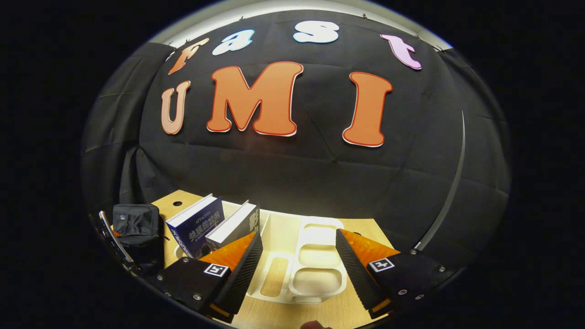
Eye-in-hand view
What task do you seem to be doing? It isn't clear yet, as my gripper is open over a table and isn't clearly holding anything.
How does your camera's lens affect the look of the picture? Fisheye distortion, with dark rounded edges
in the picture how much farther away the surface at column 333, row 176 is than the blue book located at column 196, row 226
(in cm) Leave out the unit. 29.2
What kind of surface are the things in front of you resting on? A light wooden tabletop
